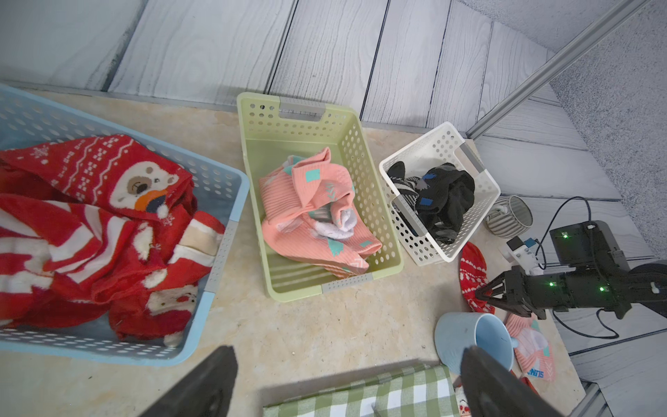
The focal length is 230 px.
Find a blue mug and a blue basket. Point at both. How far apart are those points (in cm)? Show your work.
Blue mug: at (455, 331), depth ≈ 40.1 cm
Blue basket: at (231, 187), depth ≈ 32.7 cm
Offset across the image ≈ 41.4 cm
Depth offset = 40.1 − 32.7 = 7.4 cm
Distance = √(offset across the image² + depth offset²) = √(41.4² + 7.4²) = 42.1 cm
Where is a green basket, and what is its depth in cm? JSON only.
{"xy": [360, 144], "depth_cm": 42.6}
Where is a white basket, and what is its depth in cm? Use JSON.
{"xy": [448, 133], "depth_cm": 57.6}
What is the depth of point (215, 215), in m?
0.34
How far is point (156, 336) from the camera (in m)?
0.26
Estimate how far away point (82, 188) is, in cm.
24.7
